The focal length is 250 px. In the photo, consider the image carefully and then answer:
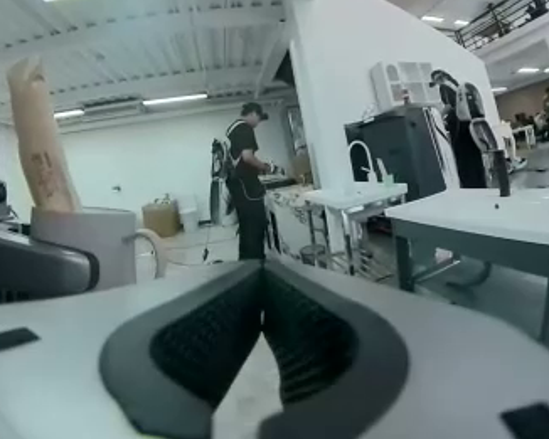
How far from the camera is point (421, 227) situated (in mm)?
879

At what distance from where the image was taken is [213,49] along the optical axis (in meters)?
3.07

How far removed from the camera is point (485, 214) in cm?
72.0

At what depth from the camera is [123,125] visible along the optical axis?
437.1cm

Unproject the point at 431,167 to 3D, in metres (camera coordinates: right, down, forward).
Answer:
(1.267, -0.353, 1.850)

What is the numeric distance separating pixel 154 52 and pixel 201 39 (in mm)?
742

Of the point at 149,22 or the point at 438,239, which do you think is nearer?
the point at 438,239

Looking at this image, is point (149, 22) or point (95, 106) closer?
point (149, 22)

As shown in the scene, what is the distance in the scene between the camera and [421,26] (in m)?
3.11

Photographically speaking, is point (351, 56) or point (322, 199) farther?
point (351, 56)

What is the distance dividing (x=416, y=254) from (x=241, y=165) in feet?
5.39

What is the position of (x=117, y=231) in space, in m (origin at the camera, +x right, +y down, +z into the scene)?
(-0.111, 0.014, 0.170)

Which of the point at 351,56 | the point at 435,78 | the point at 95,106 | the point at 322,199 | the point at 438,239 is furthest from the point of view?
the point at 95,106

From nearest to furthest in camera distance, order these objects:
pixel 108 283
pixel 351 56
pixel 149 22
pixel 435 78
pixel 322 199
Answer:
1. pixel 108 283
2. pixel 322 199
3. pixel 149 22
4. pixel 435 78
5. pixel 351 56

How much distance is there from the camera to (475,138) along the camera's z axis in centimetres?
222.5

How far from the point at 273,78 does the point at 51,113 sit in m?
4.71

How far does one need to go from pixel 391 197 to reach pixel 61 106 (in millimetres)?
5528

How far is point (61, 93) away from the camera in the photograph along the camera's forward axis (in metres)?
3.38

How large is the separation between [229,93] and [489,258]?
4954mm

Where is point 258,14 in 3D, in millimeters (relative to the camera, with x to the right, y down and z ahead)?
(-173, -2229, 2194)

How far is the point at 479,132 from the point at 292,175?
229.3 cm

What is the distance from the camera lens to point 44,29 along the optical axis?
165.8 cm

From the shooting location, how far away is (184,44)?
2788 millimetres
